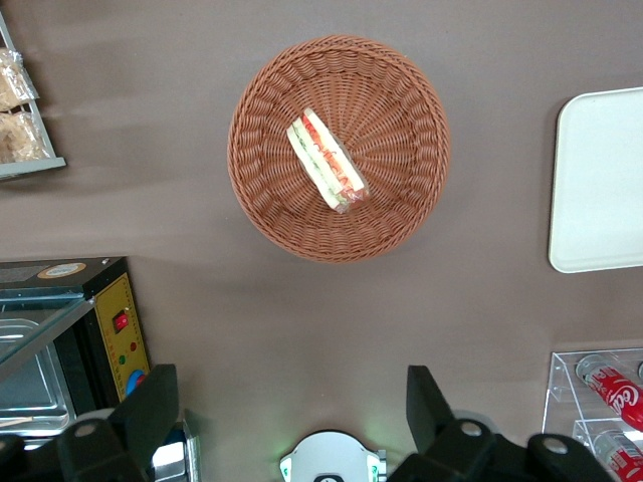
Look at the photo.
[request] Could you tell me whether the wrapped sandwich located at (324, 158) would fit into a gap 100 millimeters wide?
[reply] Yes
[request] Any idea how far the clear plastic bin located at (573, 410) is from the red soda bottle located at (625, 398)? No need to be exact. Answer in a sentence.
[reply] In the real scene, the clear plastic bin located at (573, 410) and the red soda bottle located at (625, 398) are separated by 151 millimeters, point to point.
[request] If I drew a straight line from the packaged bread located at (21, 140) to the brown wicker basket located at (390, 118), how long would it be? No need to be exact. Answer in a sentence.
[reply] Measured in 3D, the distance from the packaged bread located at (21, 140) to the brown wicker basket located at (390, 118) is 499 millimeters.
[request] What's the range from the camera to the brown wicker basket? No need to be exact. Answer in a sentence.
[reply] The brown wicker basket appears at a camera distance of 533 millimeters.
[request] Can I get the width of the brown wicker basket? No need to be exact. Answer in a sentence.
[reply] The breadth of the brown wicker basket is about 288 millimeters.
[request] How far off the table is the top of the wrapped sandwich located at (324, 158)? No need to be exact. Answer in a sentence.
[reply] Measured up from the table, the highest point of the wrapped sandwich located at (324, 158) is at 131 millimeters.
